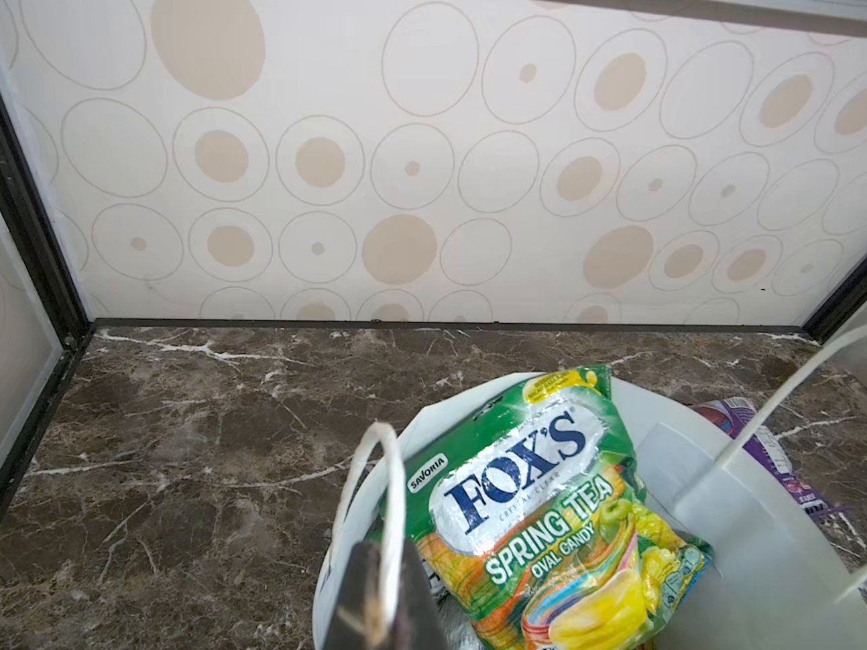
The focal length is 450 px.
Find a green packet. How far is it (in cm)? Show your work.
Position in the image: (568, 573)
Endpoints: (456, 598), (638, 476)
Size in the image = √((638 − 456)² + (598 − 476)²) = 219 px
True size ≈ 10.3 cm
Distance = focal length × true size / size in the image = 450 × 10.3 / 219 = 21.2 cm
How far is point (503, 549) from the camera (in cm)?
20.7
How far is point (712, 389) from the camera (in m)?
0.634
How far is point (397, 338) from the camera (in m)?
0.634
